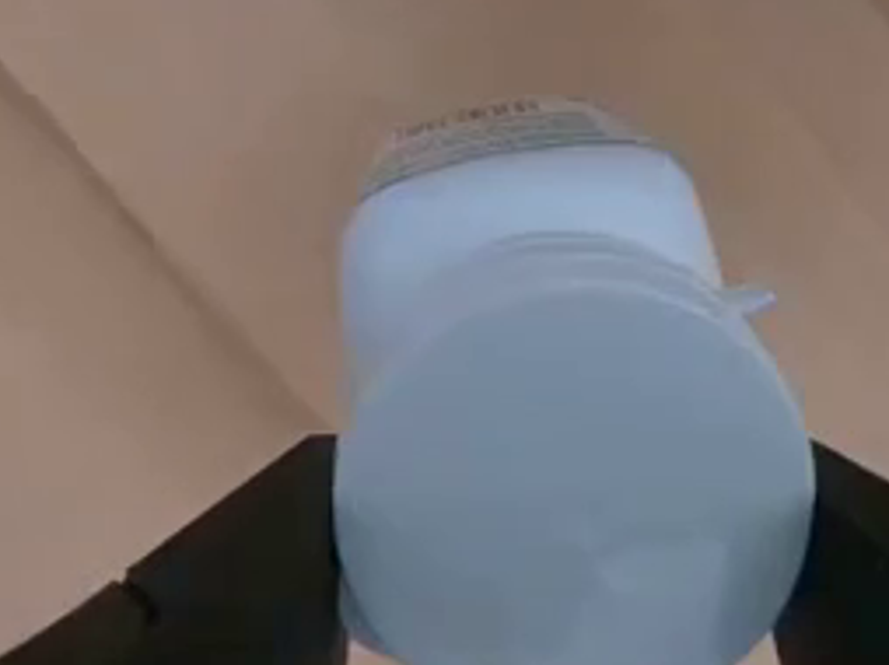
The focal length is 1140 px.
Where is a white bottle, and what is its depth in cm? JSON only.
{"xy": [575, 449], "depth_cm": 9.1}
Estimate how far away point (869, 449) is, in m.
0.20
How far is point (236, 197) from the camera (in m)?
0.19
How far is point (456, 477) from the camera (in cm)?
9.2
